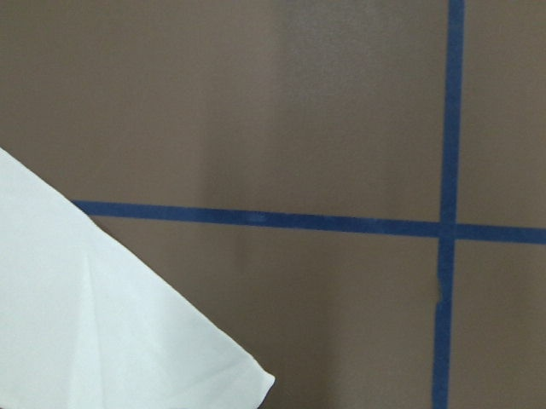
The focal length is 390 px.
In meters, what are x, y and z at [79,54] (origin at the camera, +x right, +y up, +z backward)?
(-0.138, 0.106, -0.280)

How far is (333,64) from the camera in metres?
0.259

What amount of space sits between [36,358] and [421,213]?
0.281m

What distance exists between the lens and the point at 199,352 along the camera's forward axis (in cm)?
26.2

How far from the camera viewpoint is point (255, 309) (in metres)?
0.259

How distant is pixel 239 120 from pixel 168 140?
51 millimetres

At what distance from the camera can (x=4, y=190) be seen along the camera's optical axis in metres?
0.283

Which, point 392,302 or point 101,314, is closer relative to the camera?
point 392,302

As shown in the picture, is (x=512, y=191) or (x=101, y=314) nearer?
(x=512, y=191)

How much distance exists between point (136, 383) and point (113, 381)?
1.7 centimetres

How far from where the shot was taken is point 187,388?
0.859 feet

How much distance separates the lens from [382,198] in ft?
0.827

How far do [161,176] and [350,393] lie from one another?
188 millimetres

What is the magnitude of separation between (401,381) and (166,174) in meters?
0.203

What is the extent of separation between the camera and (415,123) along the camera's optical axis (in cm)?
25.1

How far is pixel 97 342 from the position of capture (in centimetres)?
27.1

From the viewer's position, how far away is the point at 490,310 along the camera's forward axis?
0.242 m

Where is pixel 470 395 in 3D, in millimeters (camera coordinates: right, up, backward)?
(121, -119, -242)

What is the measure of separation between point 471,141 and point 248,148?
5.57 inches

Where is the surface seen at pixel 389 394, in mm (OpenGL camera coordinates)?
(72, -120, -247)
